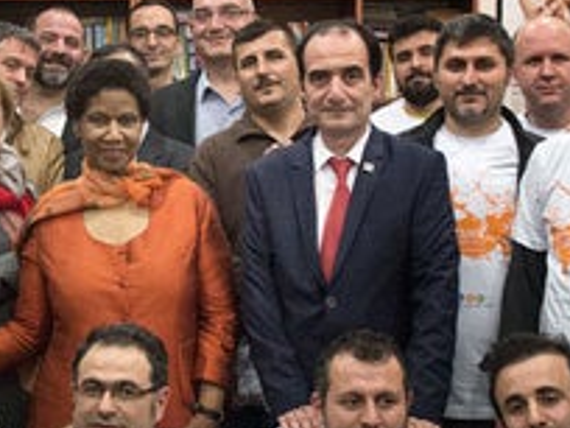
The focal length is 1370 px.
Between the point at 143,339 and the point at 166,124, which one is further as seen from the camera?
the point at 166,124

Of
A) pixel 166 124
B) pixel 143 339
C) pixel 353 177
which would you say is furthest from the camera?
pixel 166 124

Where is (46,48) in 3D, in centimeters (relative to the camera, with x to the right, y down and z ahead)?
(-80, -55, 455)

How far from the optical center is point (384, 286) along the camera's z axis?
2977 millimetres

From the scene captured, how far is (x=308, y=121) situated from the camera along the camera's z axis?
3407 millimetres

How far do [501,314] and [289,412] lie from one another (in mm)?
536

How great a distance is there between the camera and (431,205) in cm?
298

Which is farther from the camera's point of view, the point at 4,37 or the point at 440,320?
the point at 4,37

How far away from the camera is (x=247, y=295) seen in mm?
3035

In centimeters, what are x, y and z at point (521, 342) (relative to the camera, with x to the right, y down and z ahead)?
(44, 25, 265)

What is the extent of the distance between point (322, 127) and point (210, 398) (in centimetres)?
65

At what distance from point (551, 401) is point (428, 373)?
0.40 metres

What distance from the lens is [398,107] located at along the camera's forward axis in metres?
3.94

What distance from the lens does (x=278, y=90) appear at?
11.1ft

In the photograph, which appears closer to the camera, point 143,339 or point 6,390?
point 143,339

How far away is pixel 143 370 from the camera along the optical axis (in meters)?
2.52

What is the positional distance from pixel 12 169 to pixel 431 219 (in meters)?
1.09

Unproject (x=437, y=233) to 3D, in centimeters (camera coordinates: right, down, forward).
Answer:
(32, 4, 298)

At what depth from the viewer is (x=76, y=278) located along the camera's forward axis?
3004 mm

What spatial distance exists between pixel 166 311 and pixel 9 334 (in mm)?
380

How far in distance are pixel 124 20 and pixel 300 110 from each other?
261 centimetres

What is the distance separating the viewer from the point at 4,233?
324cm

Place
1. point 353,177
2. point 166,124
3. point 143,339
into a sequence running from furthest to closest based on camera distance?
point 166,124
point 353,177
point 143,339
